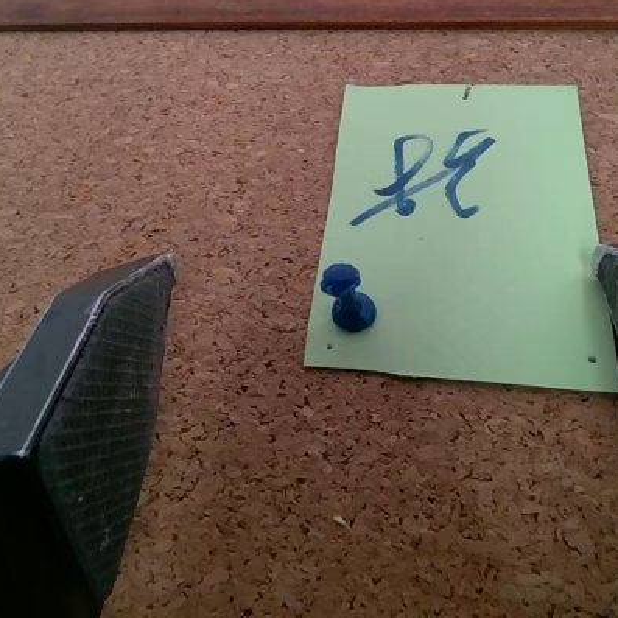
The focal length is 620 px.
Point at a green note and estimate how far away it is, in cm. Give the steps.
Position in the image: (478, 279)
Edge pixels: (329, 217), (596, 239)
Size in pixels = √((596 - 329)² + (239 - 217)²) = 268 px
Physical size ≈ 5.1 cm
Distance from the camera = focal length · physical size / size in pixels = 620 · 5.1 / 268 = 11.8 cm
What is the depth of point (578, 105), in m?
0.136
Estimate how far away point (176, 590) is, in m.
0.088
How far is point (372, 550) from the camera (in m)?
0.088
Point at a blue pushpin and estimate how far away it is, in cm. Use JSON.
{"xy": [354, 310], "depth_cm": 10.8}
